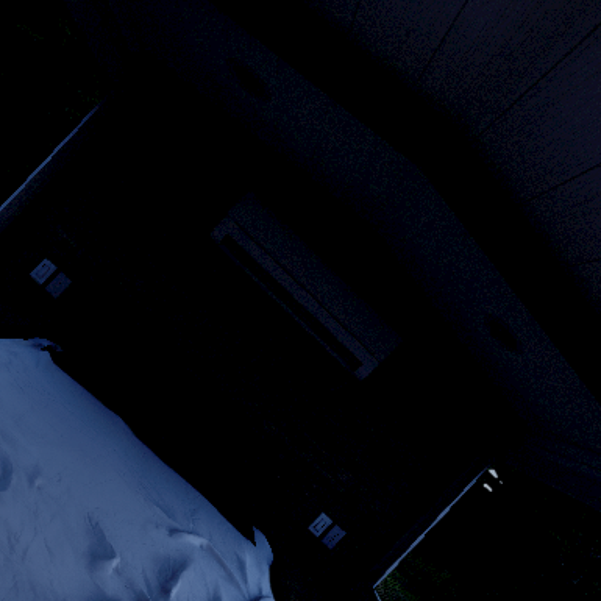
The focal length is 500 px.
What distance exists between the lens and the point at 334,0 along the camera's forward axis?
1382 millimetres

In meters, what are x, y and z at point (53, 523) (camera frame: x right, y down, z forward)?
(-0.67, 0.61, 1.27)

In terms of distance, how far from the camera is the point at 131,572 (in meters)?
1.36

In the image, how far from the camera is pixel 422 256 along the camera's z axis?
7.62ft

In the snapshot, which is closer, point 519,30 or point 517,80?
point 519,30

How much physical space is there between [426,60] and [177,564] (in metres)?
1.68

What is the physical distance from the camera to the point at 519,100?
1228 millimetres

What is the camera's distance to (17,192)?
8.43ft

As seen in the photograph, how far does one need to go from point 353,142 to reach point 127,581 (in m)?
1.68

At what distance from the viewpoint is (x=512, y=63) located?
1.17 m

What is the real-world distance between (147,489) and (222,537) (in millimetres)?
418

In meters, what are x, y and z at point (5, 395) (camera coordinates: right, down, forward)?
(-1.03, 0.34, 1.69)

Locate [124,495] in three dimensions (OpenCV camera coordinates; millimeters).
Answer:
(-646, 720, 1730)

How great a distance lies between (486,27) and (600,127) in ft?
1.03

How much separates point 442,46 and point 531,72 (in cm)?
23

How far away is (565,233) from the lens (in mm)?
1377

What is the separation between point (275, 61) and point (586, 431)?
6.15 ft

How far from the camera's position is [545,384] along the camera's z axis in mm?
2089

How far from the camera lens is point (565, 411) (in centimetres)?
209
